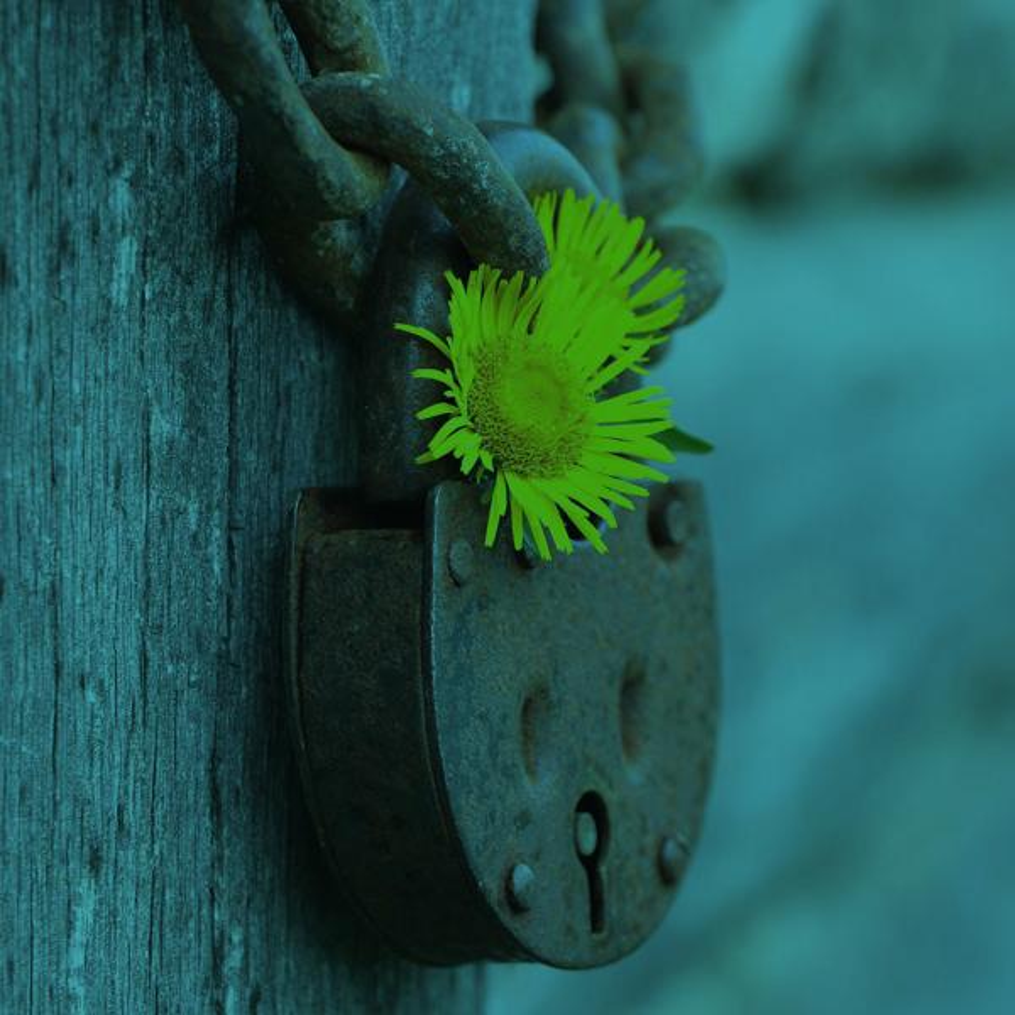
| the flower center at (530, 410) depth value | 356 millimeters |
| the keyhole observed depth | 381 millimeters |
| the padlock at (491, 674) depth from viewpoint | 356 millimeters |
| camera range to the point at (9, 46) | 313 millimeters |
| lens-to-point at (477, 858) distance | 351 millimeters |
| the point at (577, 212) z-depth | 371 millimeters |
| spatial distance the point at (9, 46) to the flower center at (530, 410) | 91 millimeters |
